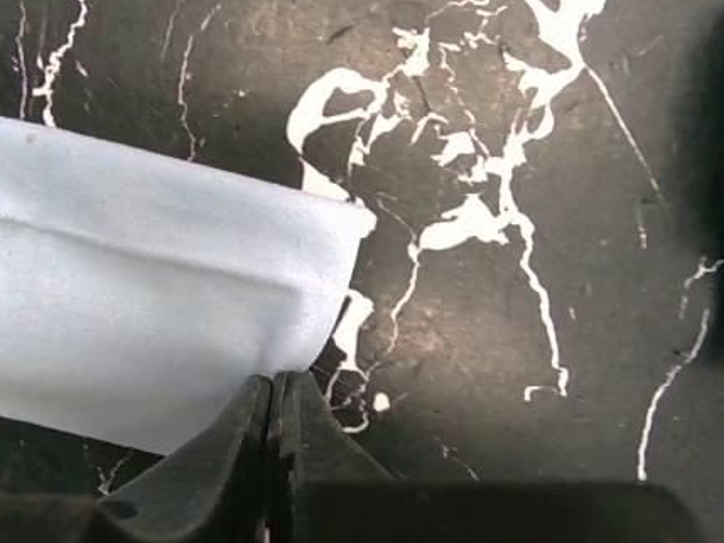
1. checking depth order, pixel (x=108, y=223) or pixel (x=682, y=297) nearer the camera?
Pixel (x=108, y=223).
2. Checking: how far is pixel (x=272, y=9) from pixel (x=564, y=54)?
Roughly 2.4 in.
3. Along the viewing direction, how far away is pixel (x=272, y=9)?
Roughly 5.4 in.
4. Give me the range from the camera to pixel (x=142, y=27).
Roughly 5.3 in.
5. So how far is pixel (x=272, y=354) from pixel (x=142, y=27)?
Roughly 2.9 in.
